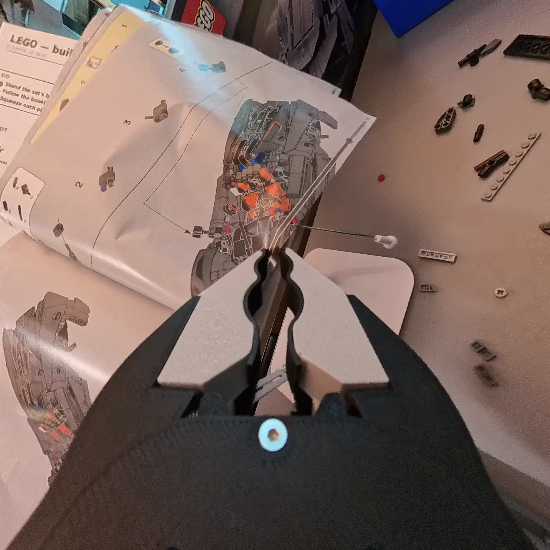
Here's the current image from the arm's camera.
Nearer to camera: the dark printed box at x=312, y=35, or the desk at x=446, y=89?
The desk

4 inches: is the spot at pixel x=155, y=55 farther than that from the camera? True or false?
True

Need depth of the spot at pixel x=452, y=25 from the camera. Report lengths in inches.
Around 11.2 inches

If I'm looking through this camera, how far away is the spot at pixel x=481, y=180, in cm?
Around 22.9 centimeters

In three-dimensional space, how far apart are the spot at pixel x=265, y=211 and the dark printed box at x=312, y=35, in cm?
Around 33.7 centimeters

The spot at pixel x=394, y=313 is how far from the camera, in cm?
Around 25.7 centimeters

